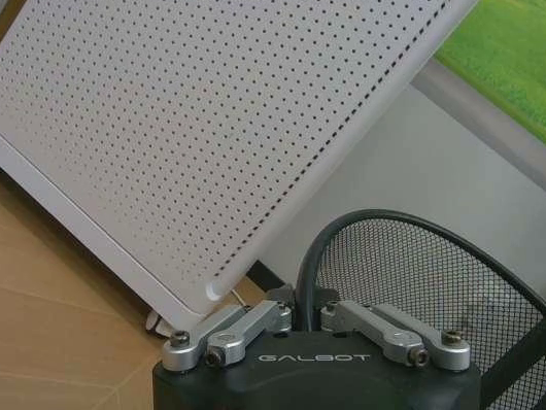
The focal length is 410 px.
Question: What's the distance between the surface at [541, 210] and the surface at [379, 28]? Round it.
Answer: 74 cm

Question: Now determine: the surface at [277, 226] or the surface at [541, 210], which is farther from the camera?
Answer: the surface at [541, 210]

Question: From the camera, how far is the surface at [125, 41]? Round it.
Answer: 63 cm

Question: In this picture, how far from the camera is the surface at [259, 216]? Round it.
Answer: 61 cm

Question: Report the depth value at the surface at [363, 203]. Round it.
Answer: 108 cm

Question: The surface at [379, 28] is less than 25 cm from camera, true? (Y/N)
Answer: N

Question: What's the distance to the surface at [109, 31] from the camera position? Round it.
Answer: 63 cm

